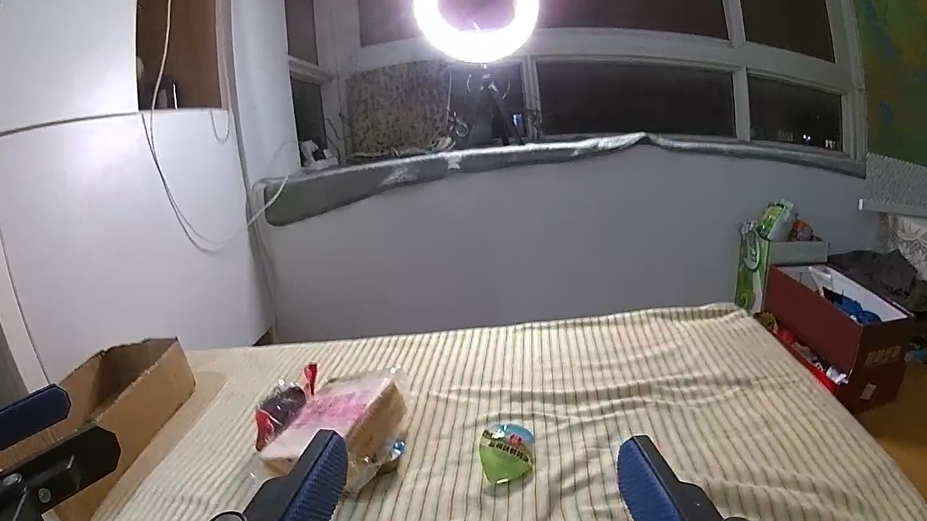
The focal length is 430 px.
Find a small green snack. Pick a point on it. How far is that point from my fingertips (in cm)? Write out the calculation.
Where the fingertips would meet: pixel (482, 443), depth ≈ 12.9 cm
Small green snack: pixel (505, 443), depth ≈ 28.0 cm
Ahead = object depth − fingertip depth = 28.0 − 12.9 = 15.1 cm
Right of the fingertips ≈ 1.7 cm
Down from the fingertips ≈ 4.2 cm
Distance = √(ahead² + right² + down²) = √(15.1² + 1.7² + 4.2²) = 15.8 cm
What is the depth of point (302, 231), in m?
0.867
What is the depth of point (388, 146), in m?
1.407
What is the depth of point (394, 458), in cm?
28.3
